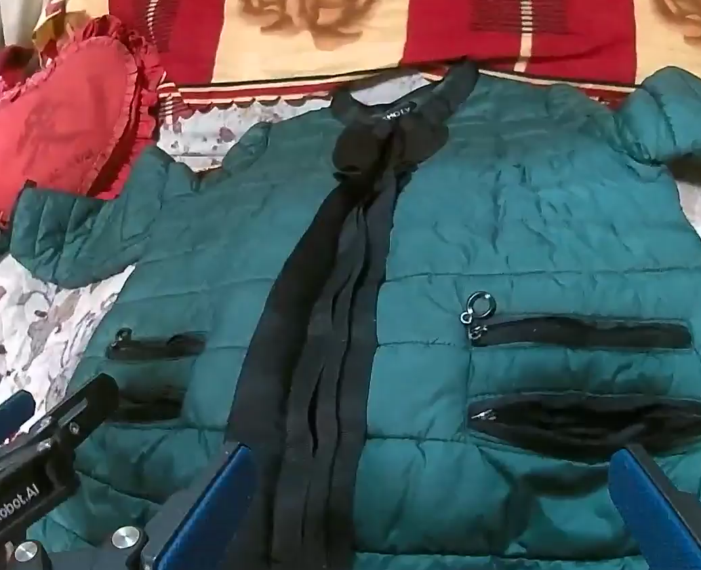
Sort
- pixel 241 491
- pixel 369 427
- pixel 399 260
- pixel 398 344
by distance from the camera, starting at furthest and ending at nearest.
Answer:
1. pixel 399 260
2. pixel 398 344
3. pixel 369 427
4. pixel 241 491

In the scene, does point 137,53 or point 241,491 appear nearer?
point 241,491

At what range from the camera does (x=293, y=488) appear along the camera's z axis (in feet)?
0.55

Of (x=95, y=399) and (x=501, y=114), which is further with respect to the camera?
(x=501, y=114)

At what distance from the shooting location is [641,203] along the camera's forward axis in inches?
8.59

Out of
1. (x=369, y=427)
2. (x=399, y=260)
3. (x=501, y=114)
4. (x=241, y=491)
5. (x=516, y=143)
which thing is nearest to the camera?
(x=241, y=491)

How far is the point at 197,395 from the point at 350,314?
9.5 centimetres

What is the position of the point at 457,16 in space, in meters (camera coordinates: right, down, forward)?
(0.110, -0.325, 0.415)

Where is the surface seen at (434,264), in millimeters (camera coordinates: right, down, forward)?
(46, -12, 228)

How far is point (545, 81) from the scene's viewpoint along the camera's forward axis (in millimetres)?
408

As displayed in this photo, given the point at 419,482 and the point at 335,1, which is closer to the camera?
the point at 419,482

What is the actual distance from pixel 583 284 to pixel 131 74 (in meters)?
0.69

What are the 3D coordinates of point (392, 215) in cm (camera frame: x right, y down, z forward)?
(2.7, -4.6, 27.2)

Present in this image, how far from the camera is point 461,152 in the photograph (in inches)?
13.29

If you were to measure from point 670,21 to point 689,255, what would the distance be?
387 mm

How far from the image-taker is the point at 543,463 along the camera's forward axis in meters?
0.14

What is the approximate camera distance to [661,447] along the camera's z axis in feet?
0.41

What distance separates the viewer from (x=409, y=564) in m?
0.13

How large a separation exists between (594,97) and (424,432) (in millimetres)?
443

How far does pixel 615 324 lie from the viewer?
0.551 ft

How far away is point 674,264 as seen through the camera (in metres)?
0.18

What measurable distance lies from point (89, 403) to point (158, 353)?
0.11 meters

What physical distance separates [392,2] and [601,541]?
1.813 feet
